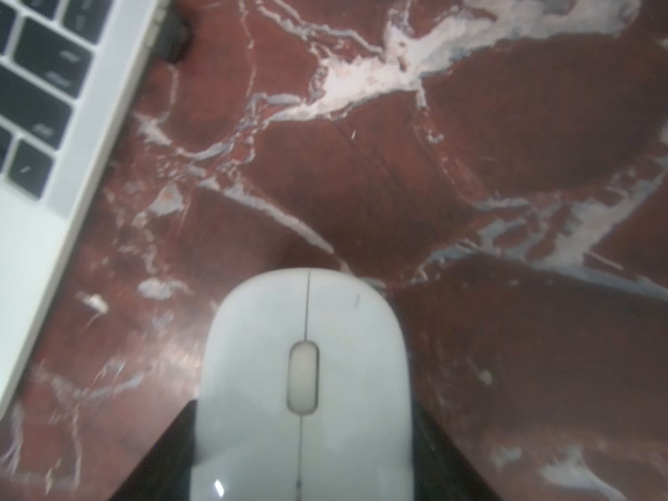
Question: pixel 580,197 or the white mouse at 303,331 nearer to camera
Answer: The white mouse at 303,331

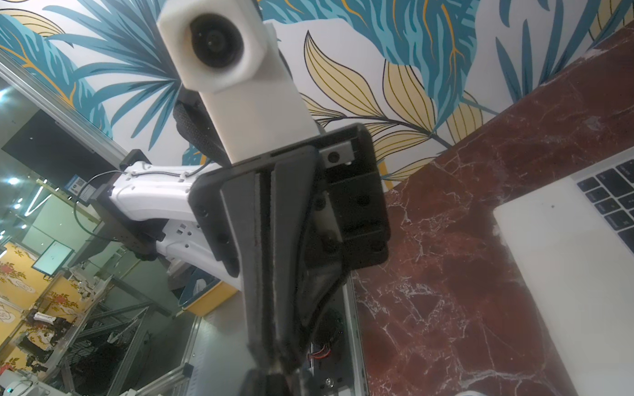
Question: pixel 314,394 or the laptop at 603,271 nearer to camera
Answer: Pixel 314,394

